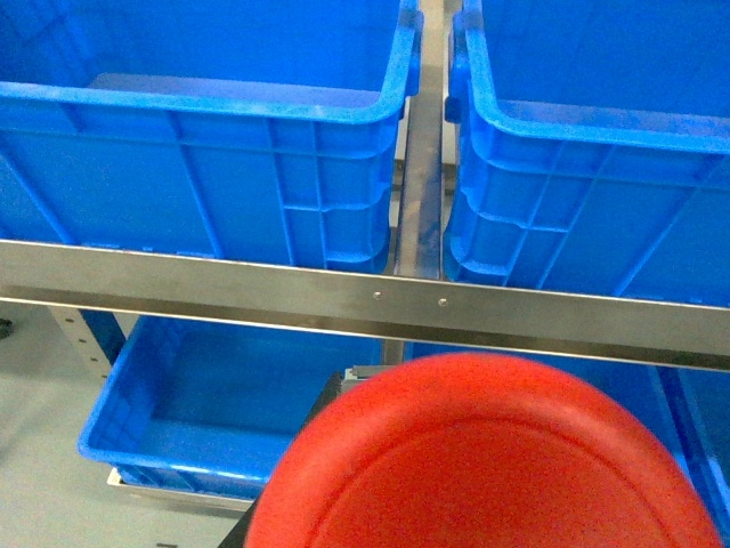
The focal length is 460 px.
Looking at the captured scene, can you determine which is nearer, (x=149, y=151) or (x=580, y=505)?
(x=580, y=505)

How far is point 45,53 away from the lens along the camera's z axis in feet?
1.713

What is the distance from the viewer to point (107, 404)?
2.356 feet

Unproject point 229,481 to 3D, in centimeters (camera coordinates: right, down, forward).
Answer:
(-22.1, 29.4, 69.0)

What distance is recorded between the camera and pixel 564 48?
523mm

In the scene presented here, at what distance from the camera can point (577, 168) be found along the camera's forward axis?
28.4 centimetres

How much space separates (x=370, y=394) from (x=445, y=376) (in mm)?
14

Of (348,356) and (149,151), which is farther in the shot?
(348,356)

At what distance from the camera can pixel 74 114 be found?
29.3cm

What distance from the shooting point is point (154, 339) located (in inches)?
32.74

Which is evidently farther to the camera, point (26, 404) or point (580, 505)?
point (26, 404)

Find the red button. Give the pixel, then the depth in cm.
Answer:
(491, 458), 7.4 cm

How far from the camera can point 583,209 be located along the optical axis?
12.18 inches

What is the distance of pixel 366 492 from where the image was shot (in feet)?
0.238

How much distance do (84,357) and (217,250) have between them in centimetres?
53.9

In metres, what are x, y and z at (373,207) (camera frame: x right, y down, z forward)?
(-0.002, -0.058, 0.341)

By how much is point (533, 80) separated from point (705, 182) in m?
0.331

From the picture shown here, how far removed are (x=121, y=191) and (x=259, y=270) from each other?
118mm
